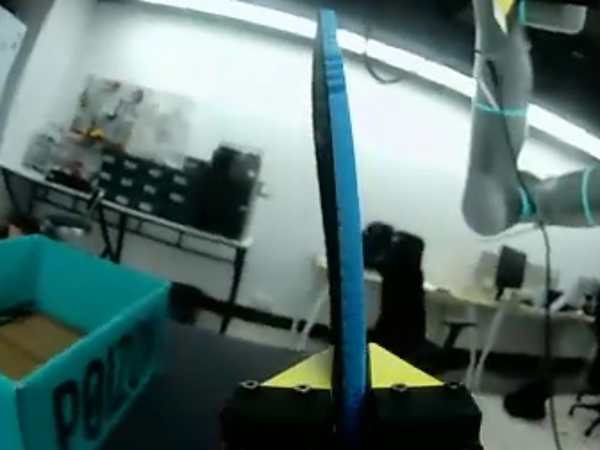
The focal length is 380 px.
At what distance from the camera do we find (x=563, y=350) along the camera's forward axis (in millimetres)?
3183

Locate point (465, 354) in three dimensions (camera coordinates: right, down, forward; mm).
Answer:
(1481, 1221, 3098)

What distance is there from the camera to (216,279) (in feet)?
10.410

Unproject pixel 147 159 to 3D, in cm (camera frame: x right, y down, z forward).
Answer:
(-117.6, -47.5, 268.5)

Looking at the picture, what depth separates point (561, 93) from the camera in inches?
109.96

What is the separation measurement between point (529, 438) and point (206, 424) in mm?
2338

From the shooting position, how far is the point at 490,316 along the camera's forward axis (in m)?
2.995

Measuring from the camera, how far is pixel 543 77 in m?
2.777

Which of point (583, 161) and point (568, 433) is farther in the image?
point (583, 161)

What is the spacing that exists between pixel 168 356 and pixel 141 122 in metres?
2.627

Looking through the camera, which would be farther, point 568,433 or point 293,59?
point 293,59

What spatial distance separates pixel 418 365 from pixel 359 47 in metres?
2.369

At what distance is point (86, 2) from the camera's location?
2825 millimetres

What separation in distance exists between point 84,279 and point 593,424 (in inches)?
119.37

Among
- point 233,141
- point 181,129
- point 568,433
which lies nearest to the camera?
point 568,433

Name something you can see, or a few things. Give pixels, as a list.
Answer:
- insole (341, 286)

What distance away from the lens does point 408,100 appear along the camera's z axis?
3.151m

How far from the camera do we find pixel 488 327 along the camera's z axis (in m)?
2.997
